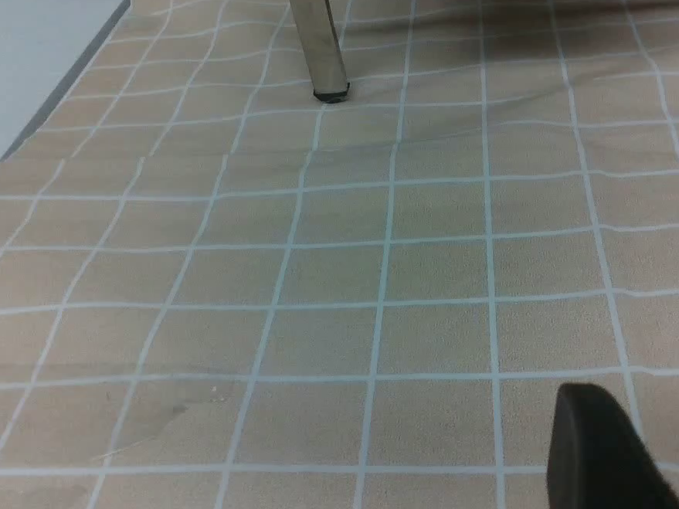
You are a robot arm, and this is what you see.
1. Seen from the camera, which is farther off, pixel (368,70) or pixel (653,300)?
pixel (368,70)
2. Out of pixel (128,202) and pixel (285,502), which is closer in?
pixel (285,502)
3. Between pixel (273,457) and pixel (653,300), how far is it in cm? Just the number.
16.2
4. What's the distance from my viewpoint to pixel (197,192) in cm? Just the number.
38.4
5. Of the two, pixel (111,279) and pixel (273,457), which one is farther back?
pixel (111,279)
